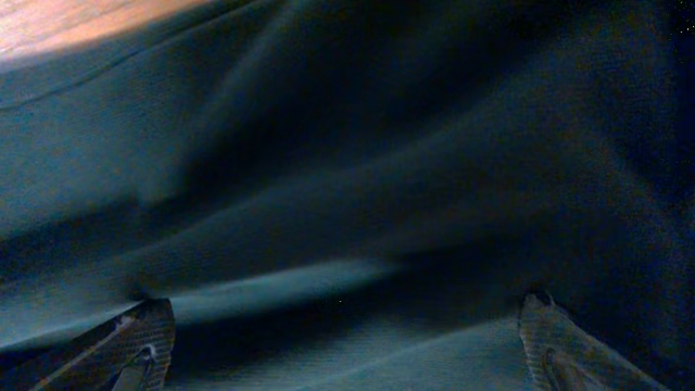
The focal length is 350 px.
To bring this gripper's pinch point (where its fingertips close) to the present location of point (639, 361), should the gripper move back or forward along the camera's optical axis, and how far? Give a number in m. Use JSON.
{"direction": "back", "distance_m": 0.034}

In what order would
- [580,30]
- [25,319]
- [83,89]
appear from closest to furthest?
[580,30] < [83,89] < [25,319]

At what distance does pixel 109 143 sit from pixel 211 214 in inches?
1.51

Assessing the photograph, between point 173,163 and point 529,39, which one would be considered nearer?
point 529,39

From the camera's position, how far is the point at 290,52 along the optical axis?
0.312 feet

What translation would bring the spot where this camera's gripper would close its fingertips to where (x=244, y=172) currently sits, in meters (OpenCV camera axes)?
(-0.030, -0.041, 0.011)

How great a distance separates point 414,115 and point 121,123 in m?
0.09

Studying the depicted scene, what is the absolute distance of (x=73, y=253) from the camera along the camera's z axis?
118 mm

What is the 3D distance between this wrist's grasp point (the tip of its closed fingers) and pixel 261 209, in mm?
42

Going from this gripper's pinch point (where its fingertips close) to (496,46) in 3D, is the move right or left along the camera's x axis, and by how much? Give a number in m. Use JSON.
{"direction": "right", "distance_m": 0.039}

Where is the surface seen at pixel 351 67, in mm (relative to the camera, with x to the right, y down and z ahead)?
(2, -34, 95)

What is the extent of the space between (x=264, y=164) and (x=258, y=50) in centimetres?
3.2

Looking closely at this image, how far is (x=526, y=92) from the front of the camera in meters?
0.09

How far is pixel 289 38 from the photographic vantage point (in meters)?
0.09

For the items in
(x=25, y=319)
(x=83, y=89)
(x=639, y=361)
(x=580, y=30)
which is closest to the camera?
(x=639, y=361)

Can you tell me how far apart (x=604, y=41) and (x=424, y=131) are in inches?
1.84

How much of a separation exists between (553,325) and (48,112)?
0.15 m

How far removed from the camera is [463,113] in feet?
0.32

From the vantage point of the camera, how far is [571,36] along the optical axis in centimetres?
8.4

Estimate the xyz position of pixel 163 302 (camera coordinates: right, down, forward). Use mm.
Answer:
(-47, 28, 91)

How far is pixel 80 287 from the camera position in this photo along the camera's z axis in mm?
121

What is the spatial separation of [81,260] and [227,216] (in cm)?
5.6

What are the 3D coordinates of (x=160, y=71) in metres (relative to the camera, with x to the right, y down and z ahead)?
(-0.053, -0.035, 0.101)

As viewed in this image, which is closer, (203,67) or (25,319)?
(203,67)

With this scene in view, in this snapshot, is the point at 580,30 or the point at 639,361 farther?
the point at 580,30

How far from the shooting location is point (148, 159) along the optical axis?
10.9 cm

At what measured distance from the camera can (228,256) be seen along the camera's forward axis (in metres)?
0.11
